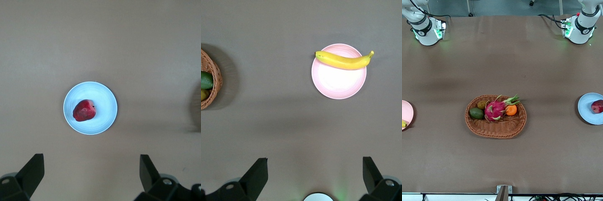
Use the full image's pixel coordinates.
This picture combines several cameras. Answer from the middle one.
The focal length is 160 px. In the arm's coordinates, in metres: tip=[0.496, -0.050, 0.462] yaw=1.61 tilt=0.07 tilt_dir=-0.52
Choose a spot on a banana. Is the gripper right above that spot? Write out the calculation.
Banana: pixel (344, 60)
Where the gripper would land: (326, 96)
Gap right in the image: about 0.062 m
Gap up in the image: about 0.125 m
Image right, in the arm's axes = (cos(yaw), sin(yaw)) = (cos(1.61), sin(1.61)) = (-0.039, 0.999)
Image up, in the arm's axes = (-sin(yaw), cos(yaw)) = (-0.999, -0.039)
Move = gap right * image right + gap up * image up = 0.062 * (-0.039, 0.999) + 0.125 * (-0.999, -0.039) = (-0.127, 0.057) m
Goal = tip + move = (0.496, -0.050) + (-0.127, 0.057) = (0.369, 0.007) m
Length of the move = sqrt((-0.127)^2 + 0.057^2) = 0.139 m
Lined up (within 0.02 m)? 0.139 >= 0.02, so no
